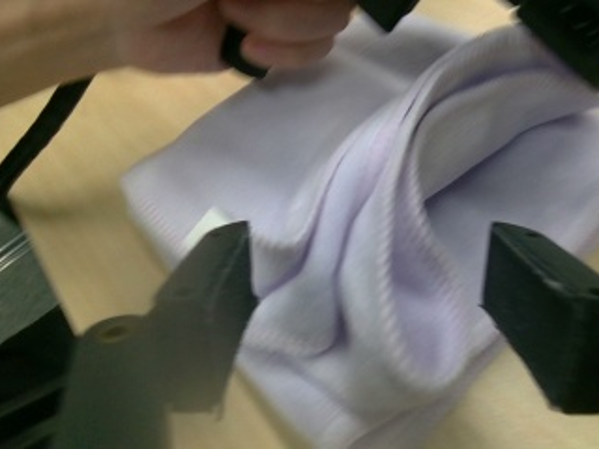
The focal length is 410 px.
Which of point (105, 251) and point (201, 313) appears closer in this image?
point (201, 313)

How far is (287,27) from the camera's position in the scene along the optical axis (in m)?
0.164

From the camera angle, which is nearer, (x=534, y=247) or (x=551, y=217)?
(x=534, y=247)

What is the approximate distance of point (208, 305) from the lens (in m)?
0.068

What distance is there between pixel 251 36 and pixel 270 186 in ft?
0.213

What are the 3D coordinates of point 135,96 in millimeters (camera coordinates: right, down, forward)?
(-123, -97, 319)

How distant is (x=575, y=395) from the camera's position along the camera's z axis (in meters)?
0.066

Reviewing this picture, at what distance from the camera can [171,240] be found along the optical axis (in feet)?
0.626

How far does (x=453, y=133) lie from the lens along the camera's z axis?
0.156 m

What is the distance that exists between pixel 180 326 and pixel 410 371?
0.077 metres

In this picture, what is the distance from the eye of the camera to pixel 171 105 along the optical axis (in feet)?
0.975

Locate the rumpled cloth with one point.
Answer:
(311, 152)

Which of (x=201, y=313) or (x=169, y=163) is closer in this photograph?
(x=201, y=313)

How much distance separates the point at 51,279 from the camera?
0.228m

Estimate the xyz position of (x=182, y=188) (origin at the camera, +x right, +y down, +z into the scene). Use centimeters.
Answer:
(-5.7, -1.8, 20.4)

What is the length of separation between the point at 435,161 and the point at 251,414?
0.121 meters

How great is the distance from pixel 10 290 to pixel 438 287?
140.6cm

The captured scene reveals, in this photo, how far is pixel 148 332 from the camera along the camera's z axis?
0.065 metres
